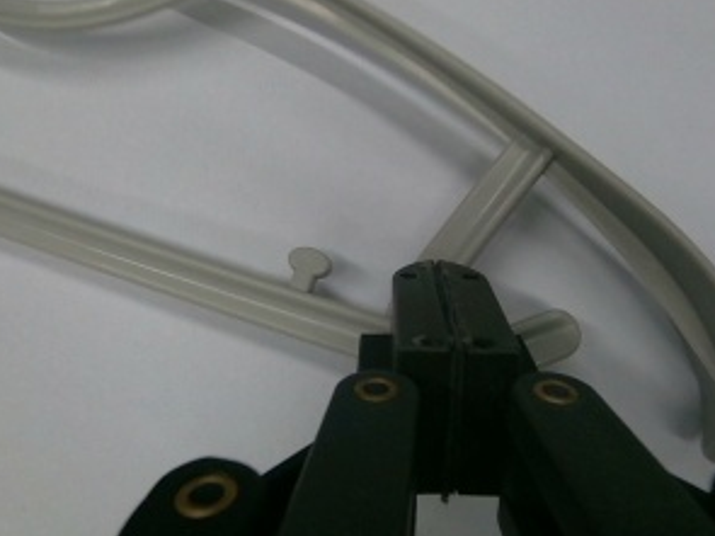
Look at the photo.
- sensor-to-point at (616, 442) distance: 60mm
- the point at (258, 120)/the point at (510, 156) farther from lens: The point at (258, 120)
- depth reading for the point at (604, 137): 138mm
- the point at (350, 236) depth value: 136mm
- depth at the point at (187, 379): 127mm
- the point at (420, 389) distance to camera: 76mm
